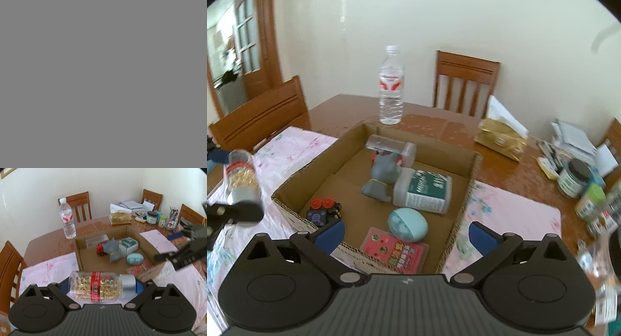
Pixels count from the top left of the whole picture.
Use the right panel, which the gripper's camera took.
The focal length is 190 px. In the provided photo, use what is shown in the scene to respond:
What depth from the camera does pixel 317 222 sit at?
0.249m

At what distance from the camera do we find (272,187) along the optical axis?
0.336 m

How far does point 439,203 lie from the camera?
27.0 cm

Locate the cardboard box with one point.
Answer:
(468,165)

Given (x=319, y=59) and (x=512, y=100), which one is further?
(x=319, y=59)

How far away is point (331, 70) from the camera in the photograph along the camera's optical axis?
4.440 feet

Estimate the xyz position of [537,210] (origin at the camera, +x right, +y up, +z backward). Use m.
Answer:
(0.256, -0.066, -0.316)

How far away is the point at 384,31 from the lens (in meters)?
1.008

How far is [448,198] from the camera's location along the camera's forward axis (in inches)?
10.54

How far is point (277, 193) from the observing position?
0.781 ft

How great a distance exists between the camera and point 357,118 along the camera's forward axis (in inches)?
21.72

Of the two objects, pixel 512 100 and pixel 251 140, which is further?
pixel 512 100

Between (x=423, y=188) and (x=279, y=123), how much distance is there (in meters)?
0.595

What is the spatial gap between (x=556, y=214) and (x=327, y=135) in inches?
23.23

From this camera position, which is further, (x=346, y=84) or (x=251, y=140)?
(x=346, y=84)

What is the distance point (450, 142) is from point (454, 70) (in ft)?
2.535

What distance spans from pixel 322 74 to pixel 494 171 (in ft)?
5.392

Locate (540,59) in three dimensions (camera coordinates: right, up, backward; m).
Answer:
(0.778, 0.696, -0.764)
